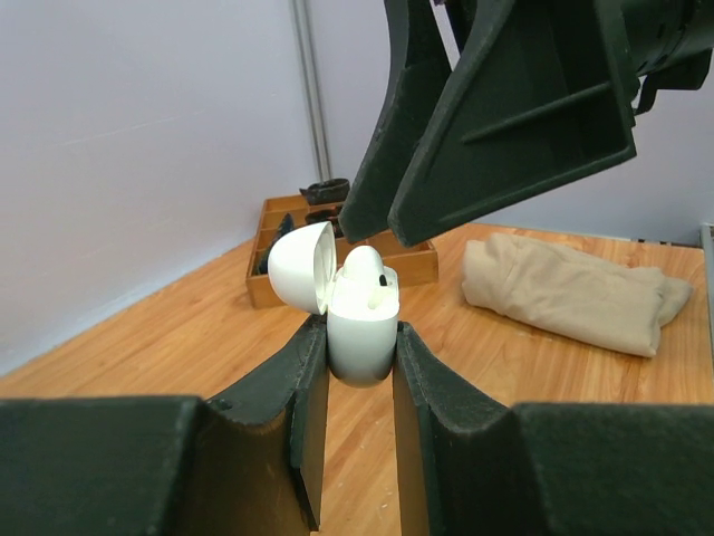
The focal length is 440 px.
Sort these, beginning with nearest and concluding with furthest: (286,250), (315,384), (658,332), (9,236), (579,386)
(315,384), (286,250), (579,386), (658,332), (9,236)

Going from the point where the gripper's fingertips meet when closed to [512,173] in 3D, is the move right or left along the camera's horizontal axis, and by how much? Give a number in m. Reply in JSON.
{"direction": "right", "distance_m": 0.047}

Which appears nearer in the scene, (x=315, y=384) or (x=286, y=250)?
(x=315, y=384)

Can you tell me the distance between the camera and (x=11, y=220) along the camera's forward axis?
534mm

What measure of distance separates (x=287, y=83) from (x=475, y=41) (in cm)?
83.9

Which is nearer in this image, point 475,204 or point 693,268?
point 475,204

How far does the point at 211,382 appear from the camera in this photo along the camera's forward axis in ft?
1.56

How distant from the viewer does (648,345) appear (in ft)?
1.38

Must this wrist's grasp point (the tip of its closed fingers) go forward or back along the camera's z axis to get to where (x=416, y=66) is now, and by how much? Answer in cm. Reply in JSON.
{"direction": "forward", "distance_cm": 3.3}

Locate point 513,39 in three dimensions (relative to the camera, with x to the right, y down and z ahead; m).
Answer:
(0.046, -0.071, 0.133)

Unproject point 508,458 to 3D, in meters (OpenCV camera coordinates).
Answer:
(0.011, 0.014, 0.032)

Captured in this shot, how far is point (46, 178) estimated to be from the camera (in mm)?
558

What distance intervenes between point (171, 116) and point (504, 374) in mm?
621

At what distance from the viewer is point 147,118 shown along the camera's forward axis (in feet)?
2.15

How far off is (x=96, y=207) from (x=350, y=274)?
0.62m

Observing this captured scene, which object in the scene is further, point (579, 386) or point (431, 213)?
point (579, 386)

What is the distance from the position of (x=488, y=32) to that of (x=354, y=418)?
0.366 feet

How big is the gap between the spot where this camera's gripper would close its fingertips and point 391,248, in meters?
0.53

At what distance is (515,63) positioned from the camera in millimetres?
133

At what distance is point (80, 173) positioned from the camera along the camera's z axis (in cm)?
59.1

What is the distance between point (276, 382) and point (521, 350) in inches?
16.88

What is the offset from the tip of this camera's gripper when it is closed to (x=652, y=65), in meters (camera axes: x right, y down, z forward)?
(0.111, -0.097, 0.015)

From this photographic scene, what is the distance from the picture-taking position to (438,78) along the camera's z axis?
187 millimetres

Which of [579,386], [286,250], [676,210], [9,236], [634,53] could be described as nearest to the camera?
[286,250]

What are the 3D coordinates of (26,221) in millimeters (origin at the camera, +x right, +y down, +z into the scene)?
(-429, -64, 547)

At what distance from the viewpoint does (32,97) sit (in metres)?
0.53

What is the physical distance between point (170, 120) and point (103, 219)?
0.19 m
